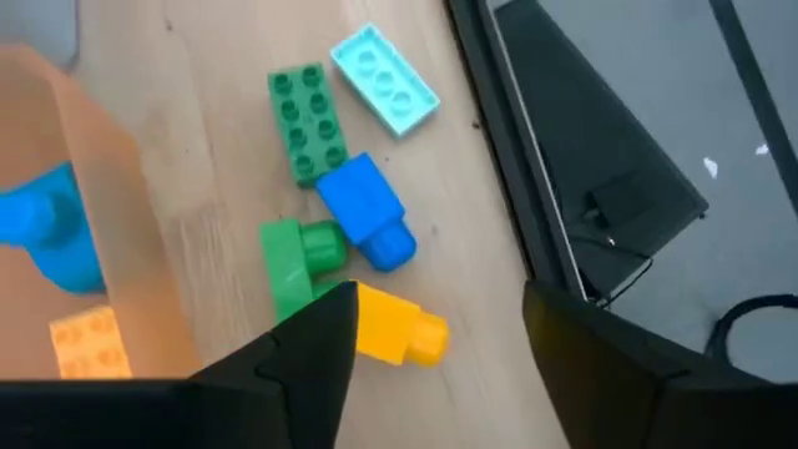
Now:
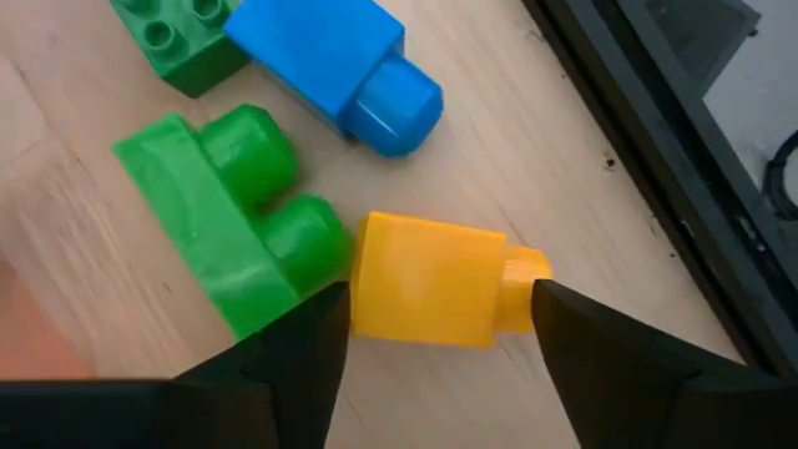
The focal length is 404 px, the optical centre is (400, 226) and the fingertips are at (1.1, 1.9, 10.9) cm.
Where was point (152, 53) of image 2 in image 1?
[296, 168]
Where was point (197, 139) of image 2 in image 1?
[303, 230]
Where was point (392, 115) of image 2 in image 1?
[387, 252]
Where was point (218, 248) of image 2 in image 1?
[294, 290]
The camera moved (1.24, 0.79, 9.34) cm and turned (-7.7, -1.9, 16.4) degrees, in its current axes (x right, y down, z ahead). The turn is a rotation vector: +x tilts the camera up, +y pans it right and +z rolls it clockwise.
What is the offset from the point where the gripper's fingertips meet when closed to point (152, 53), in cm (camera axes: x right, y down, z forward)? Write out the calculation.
Same point in image 1: (296, 168)
Lens distortion: small
With the camera's turn undone = (296, 168) rotated by (7.7, 1.9, -16.4) degrees = (288, 143)
Shift in x = 288 - 152 = 136 px
Pixels from centre = 288 - 400 = -112 px
Depth = (focal length * move right - pixels from centre * move ahead) / shift = (404 * 1.24 - (-112) * 9.34) / 136 = (500.96 - (-1046.08)) / 136 = 1547.04 / 136 = 11.4 cm
Right of the camera ~ -7.1 cm
Down from the camera ~ -5.0 cm
From the fingertips = (right, down, depth) - fingertips = (-7.1, -5.0, 11.4) - (1.1, 1.9, 10.9) = (-8.2, -6.9, 0.5) cm
Between the fingers? no
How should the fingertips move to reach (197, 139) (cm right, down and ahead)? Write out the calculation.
Same point in image 1: (303, 230)
Lens distortion: small
With the camera's turn undone = (303, 230) rotated by (7.7, 1.9, -16.4) degrees = (314, 202)
Shift in x = 314 - 197 = 117 px
Pixels from centre = 314 - 400 = -86 px
Depth = (focal length * move right - pixels from centre * move ahead) / shift = (404 * 1.24 - (-86) * 9.34) / 117 = (500.96 - (-803.24)) / 117 = 1304.2 / 117 = 11.1 cm
Right of the camera = (x - centre x) * depth / focal length = (197 - 400) * 11.1 / 404 = -5.6 cm
Down from the camera = (y - centre y) * depth / focal length = (139 - 226) * 11.1 / 404 = -2.4 cm
From the fingertips = (right, down, depth) - fingertips = (-5.6, -2.4, 11.1) - (1.1, 1.9, 10.9) = (-6.7, -4.3, 0.2) cm
Between the fingers? no
